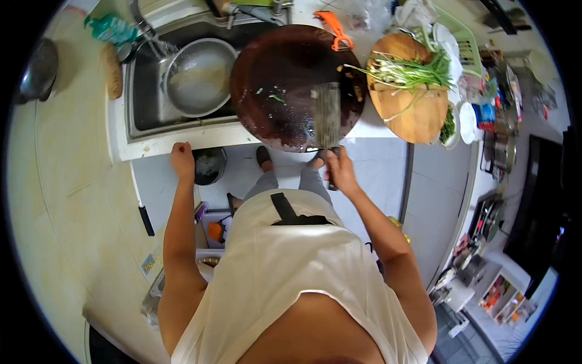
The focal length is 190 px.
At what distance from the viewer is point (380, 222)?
399 mm

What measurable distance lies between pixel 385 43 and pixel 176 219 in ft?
2.23

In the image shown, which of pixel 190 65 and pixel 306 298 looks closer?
pixel 306 298

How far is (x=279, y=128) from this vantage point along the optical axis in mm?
495

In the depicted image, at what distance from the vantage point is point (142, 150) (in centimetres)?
50.0

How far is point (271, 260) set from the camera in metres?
0.26

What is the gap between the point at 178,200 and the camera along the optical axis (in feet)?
1.32

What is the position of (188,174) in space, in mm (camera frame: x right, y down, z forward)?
(-270, 5, 436)

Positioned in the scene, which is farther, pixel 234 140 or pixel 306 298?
pixel 234 140

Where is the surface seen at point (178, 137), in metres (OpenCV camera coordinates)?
(-0.364, -0.112, 0.517)

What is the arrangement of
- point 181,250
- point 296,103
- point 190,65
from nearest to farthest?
point 181,250 → point 296,103 → point 190,65

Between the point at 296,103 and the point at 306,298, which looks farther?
the point at 296,103

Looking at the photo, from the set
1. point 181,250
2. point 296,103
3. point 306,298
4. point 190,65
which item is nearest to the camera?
point 306,298

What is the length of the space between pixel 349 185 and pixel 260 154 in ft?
3.09

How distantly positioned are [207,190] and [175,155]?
98.2cm

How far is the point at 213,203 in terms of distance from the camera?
1.36 metres

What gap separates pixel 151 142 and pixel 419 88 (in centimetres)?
84.4

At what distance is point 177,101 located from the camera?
22.24 inches

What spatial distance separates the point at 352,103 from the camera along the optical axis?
49.2 cm

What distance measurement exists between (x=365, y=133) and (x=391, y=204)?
51.09 inches

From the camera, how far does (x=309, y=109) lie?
48.8 cm

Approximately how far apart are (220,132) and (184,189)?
201 millimetres

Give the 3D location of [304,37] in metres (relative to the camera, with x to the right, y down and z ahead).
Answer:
(0.038, -0.390, 0.436)
